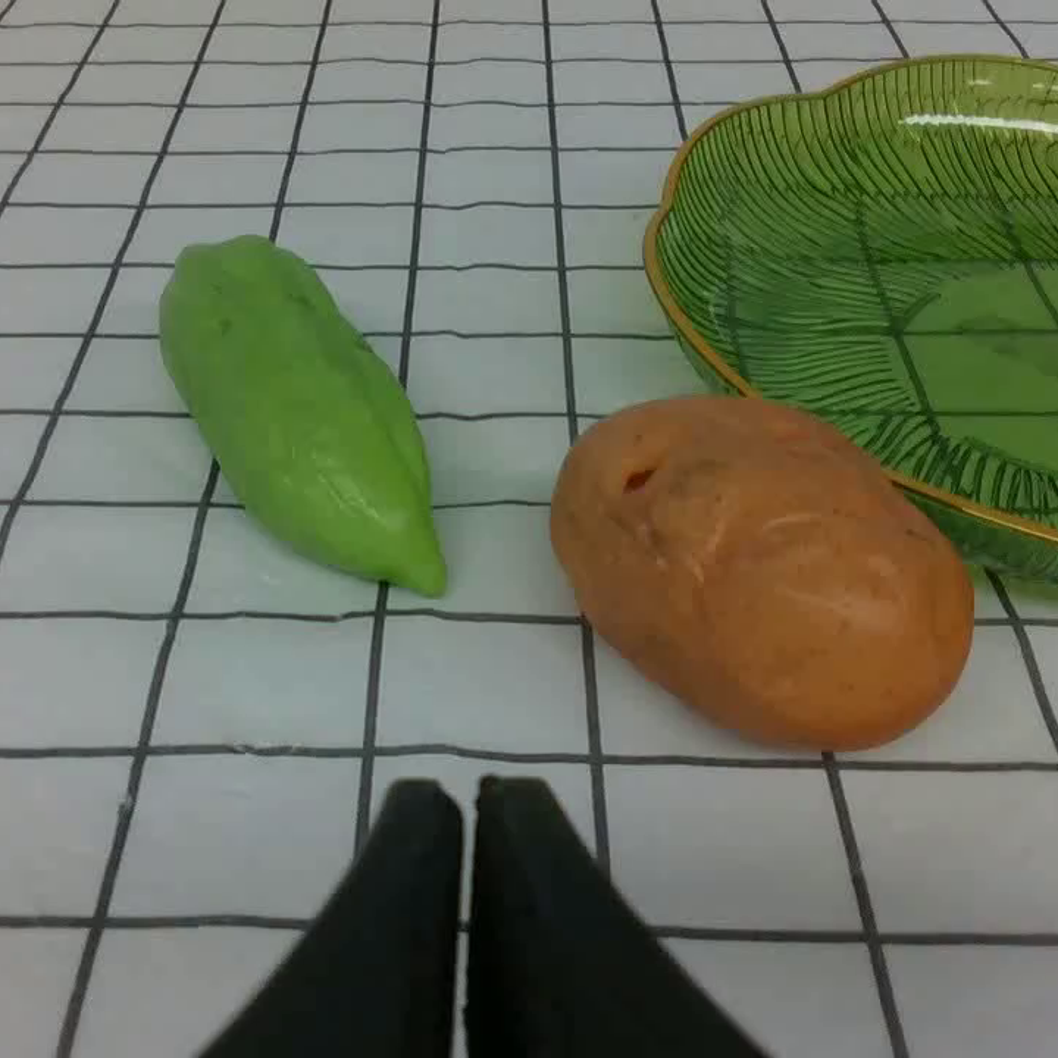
The potato at [769, 582] length (millimeters)?
Estimated 88 millimeters.
For a two-finger grasp, how wide is the potato at [769, 582] (millimeters)?
Roughly 61 millimeters.
Depth-wise, the green plate at [1017, 259] or the potato at [769, 582]: which comes first?
The potato is closer.
